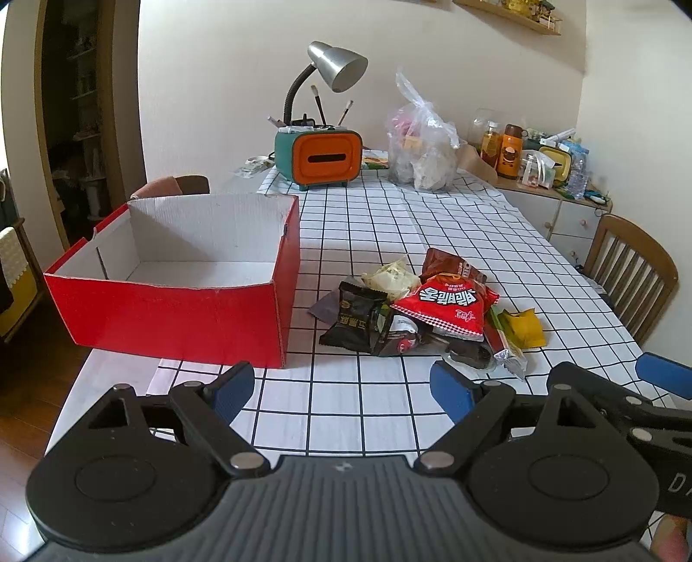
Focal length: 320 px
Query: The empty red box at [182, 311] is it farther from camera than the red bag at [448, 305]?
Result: No
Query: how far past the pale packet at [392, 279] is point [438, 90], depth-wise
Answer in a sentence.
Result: Along the viewing axis, point [438, 90] lies beyond the pale packet at [392, 279] by 623 millimeters.
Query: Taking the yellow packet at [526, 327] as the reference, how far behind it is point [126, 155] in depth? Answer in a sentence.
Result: The range offset of point [126, 155] beyond the yellow packet at [526, 327] is 1839 millimeters.
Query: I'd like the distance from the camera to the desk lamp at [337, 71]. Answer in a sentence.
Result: From where the picture was taken, the desk lamp at [337, 71] is about 733 millimeters away.
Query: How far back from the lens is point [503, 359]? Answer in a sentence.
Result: From where the picture was taken, point [503, 359] is about 308 millimeters away.
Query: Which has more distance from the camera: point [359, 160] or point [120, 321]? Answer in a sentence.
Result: Comparing point [120, 321] with point [359, 160], the object at greater depth is point [359, 160].
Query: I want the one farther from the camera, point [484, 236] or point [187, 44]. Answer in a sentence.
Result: Of point [484, 236] and point [187, 44], the more distant from the viewpoint is point [187, 44].
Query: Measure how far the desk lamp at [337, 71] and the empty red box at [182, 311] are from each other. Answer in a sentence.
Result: The segment joining the desk lamp at [337, 71] and the empty red box at [182, 311] has a length of 773 millimeters.
